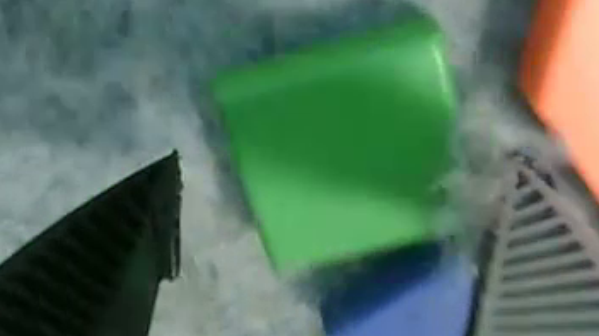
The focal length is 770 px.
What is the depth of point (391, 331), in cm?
13.4
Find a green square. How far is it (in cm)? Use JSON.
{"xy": [337, 125], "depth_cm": 11.4}
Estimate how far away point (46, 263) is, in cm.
10.2
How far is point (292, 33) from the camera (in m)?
0.120
